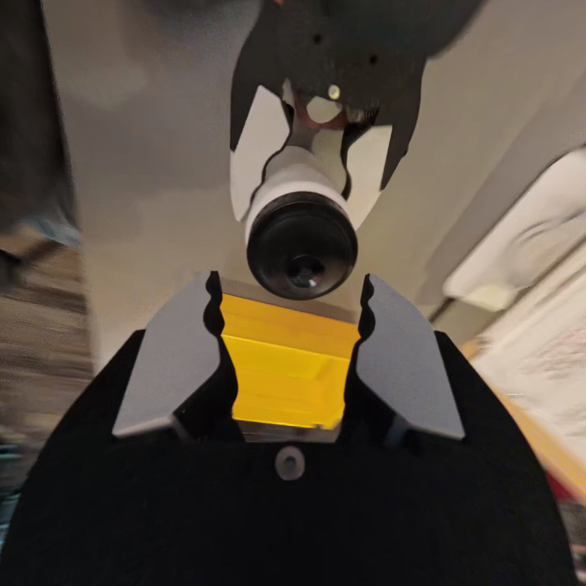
Input: Which is closer: point (167, 182), point (490, 274)?
Output: Point (167, 182)
Input: What's the length of the vector from point (67, 49) to point (89, 319)?
Output: 55.1 inches
Input: How far is point (564, 269) from where the picture was taken?
Output: 9.7 inches
Input: Compute the depth of point (119, 383) in camera coordinates.
Output: 2.7 inches
